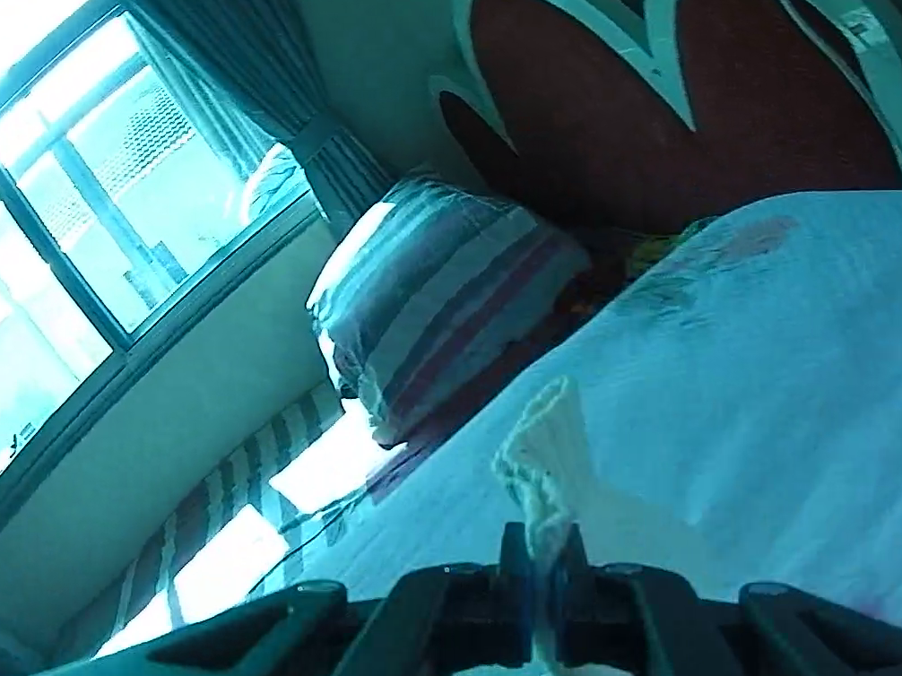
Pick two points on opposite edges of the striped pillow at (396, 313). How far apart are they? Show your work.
Actual size ≈ 49.3 cm
Opposite edges: (328, 371), (522, 207)
Apparent size = √((522 - 328)² + (371 - 207)²) = 254 px
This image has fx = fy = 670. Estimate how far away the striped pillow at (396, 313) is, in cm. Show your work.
Distance from the camera = focal length · actual size / apparent size = 670 · 49.3 / 254 = 130.0 cm
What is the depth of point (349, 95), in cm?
167.9
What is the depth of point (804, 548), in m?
0.218
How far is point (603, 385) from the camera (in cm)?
37.4
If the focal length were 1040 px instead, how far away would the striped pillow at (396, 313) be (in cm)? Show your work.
Distance from the camera = focal length · actual size / apparent size = 1040 · 49.3 / 254 = 201.9 cm
